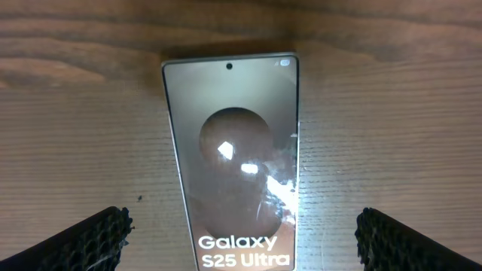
Input: For the hand to aim right at the phone at (231, 93), up or down according to its camera?
Output: Needs to go up.
Input: State the lateral offset of the phone at (231, 93) with respect to the gripper tips.
Output: Looks like 0.6 cm to the left.
Input: How far forward along the gripper's pointing direction does the phone at (231, 93) sit relative to the gripper's fingertips?
Output: 6.8 cm forward.
